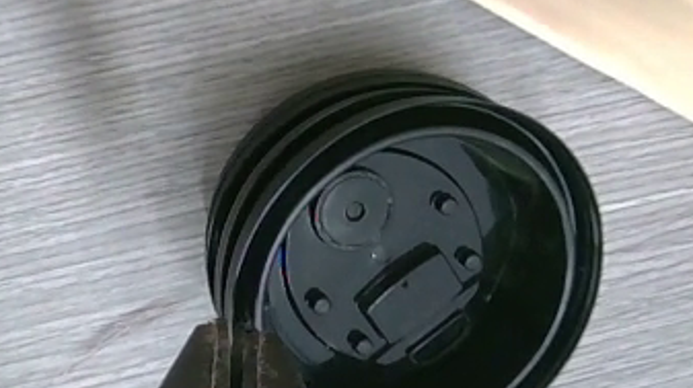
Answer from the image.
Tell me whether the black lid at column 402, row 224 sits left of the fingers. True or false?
False
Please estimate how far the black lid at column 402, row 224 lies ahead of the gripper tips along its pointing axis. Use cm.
Approx. 4.5 cm
